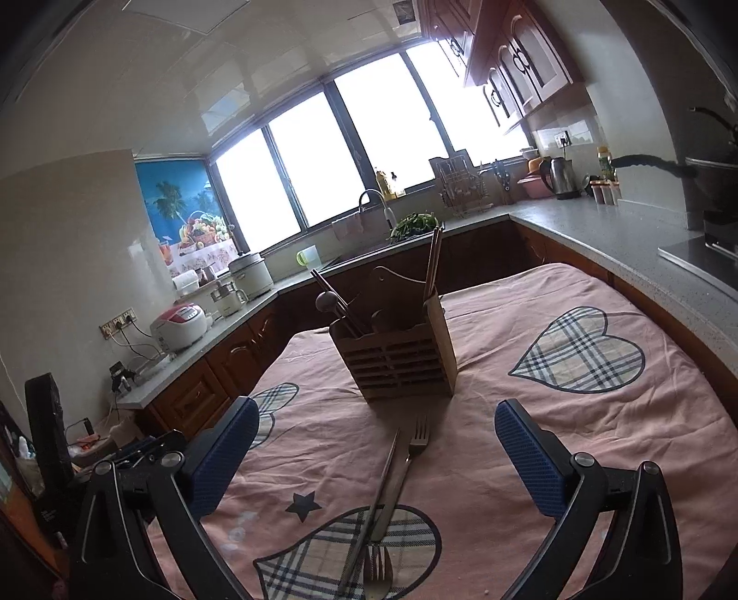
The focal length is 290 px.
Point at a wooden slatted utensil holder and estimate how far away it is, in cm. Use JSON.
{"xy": [408, 357], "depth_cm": 36.8}
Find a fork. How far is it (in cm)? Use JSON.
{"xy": [419, 442], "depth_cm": 31.2}
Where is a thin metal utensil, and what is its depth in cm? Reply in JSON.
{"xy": [354, 553], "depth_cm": 20.0}
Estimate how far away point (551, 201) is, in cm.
117.3
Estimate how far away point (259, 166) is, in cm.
212.1
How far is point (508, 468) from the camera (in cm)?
22.6
